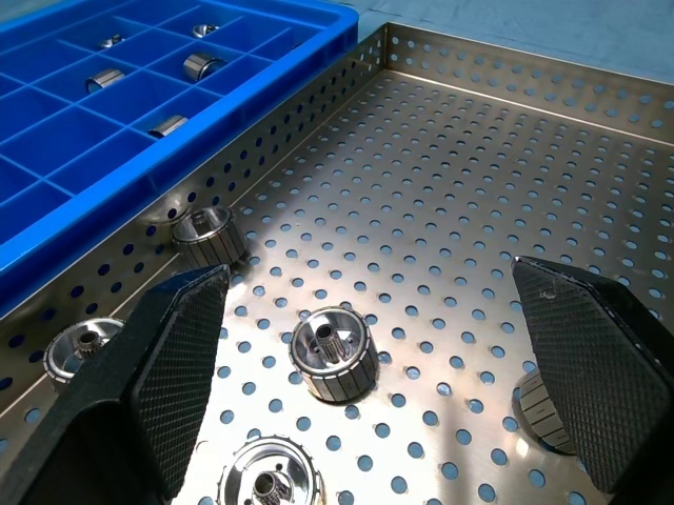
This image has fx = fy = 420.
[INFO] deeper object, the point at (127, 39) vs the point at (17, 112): the point at (127, 39)
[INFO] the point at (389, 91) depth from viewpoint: 35.5 centimeters
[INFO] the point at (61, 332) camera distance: 18.1 centimeters
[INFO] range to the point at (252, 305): 22.0 centimeters
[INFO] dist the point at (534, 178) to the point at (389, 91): 14.6 centimeters
